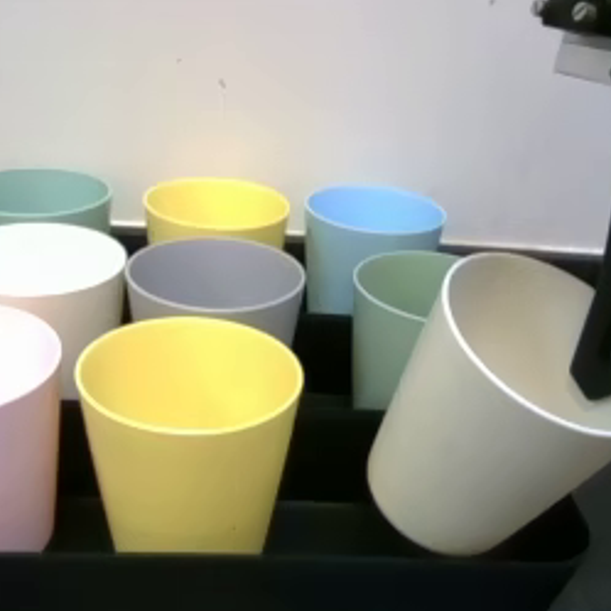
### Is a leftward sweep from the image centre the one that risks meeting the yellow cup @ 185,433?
yes

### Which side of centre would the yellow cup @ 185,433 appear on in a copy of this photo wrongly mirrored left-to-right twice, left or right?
left

